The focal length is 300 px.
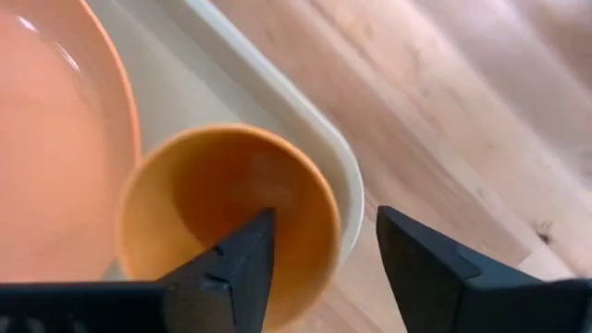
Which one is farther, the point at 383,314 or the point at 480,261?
the point at 383,314

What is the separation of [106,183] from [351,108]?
0.176 meters

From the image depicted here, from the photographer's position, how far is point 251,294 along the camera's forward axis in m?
0.071

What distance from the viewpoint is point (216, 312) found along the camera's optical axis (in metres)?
0.050

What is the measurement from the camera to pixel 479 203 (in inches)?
8.36

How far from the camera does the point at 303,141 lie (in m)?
0.199

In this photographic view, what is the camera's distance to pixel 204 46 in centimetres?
19.9

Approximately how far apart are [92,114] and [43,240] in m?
0.098

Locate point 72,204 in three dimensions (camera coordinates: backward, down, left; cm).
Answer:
(-20.7, 2.6, 16.0)

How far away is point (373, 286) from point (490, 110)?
0.149 meters

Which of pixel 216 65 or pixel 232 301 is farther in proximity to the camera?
pixel 216 65

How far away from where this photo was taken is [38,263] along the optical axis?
0.213m

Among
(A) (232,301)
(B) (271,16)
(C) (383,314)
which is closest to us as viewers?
(A) (232,301)

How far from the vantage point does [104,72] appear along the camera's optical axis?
0.635ft

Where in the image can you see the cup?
(222,222)

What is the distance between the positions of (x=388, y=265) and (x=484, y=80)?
17.2 centimetres

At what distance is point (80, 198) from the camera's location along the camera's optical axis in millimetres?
206

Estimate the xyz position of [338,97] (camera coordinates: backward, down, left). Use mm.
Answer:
(-205, -48, -25)
